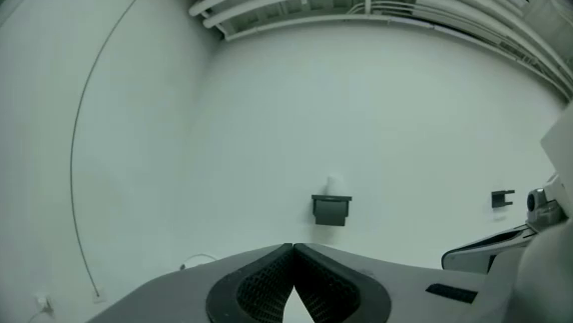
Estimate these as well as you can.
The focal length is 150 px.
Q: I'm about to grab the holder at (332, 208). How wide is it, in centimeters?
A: 15.4 centimeters
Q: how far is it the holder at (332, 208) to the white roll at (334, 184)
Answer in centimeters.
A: 11.6 centimeters
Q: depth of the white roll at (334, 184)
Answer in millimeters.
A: 680 millimeters
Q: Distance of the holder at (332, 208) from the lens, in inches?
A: 24.5 inches
